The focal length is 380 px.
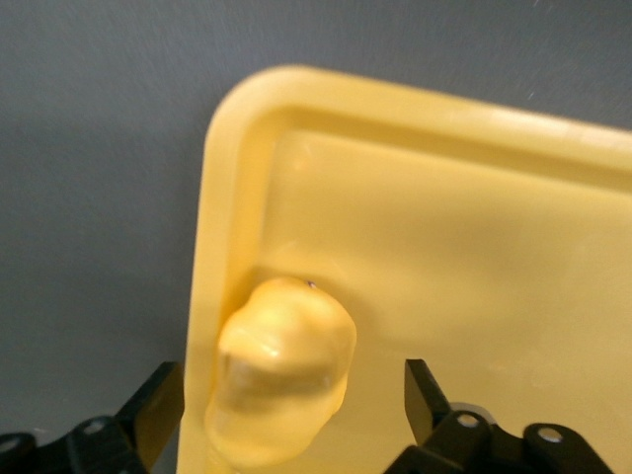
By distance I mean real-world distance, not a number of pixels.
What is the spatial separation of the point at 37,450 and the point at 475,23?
0.22m

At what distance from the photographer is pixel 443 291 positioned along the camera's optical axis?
20.2 cm

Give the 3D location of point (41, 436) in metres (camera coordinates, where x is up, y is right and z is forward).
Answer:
(-0.124, -0.175, 0.240)

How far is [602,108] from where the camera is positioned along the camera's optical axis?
179mm

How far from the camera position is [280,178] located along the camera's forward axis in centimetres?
18.5

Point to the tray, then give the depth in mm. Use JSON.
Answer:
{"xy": [474, 247], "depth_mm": 195}

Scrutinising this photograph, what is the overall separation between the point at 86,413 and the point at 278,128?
0.21 m

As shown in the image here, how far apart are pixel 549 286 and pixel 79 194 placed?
249mm

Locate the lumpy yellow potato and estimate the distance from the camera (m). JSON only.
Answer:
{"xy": [282, 370], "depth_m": 0.159}

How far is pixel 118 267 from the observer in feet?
0.68

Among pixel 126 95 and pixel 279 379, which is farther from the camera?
pixel 126 95

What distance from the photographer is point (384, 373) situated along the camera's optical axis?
8.49 inches

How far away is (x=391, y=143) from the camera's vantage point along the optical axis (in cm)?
17.8

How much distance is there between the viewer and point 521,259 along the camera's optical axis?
0.644ft

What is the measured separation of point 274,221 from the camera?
7.49 inches

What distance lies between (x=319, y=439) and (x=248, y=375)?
10.1 centimetres

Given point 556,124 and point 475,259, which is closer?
point 556,124

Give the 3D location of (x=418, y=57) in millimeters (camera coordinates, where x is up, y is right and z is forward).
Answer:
(84, 45, 174)

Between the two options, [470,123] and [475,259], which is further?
[475,259]
